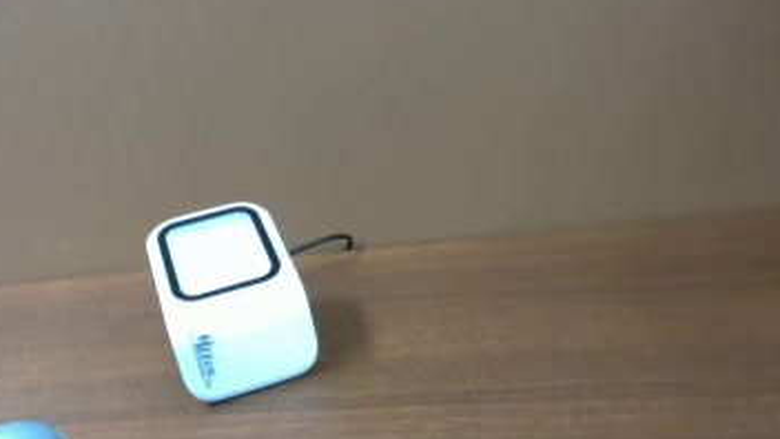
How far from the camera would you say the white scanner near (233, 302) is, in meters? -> 0.451 meters
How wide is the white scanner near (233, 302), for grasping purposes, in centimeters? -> 8.8 centimeters
